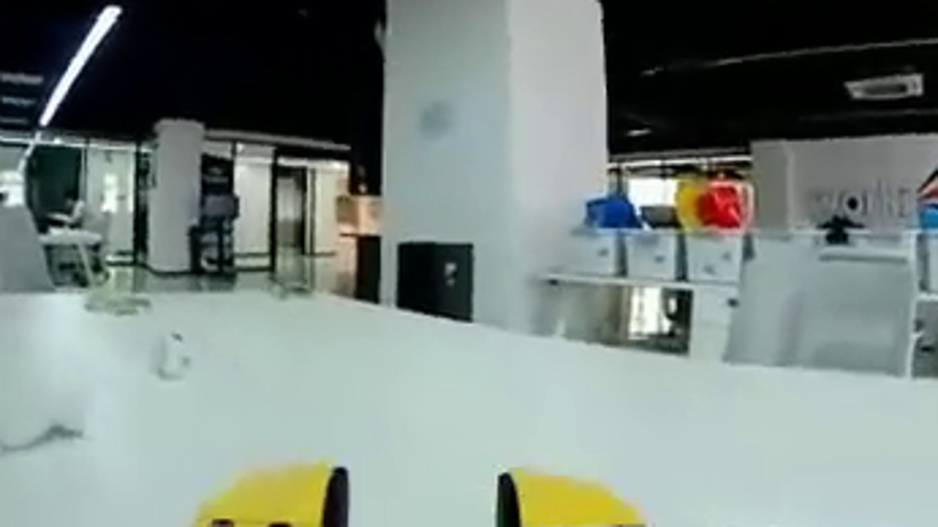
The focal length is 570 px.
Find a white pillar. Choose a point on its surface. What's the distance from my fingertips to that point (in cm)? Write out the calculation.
Where the fingertips would meet: at (468, 429), depth ≈ 12.8 cm
White pillar: at (493, 50), depth ≈ 309.5 cm
Ahead = object depth - fingertip depth = 309.5 - 12.8 = 296.7 cm
Right of the fingertips ≈ 39.1 cm
Down from the fingertips ≈ -86.2 cm
Total distance = sqrt(ahead^2 + right^2 + down^2) = sqrt(296.7^2 + 39.1^2 + (-86.2)^2) = 311.4 cm
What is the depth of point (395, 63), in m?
3.688
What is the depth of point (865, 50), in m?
3.875
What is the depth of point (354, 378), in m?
0.867
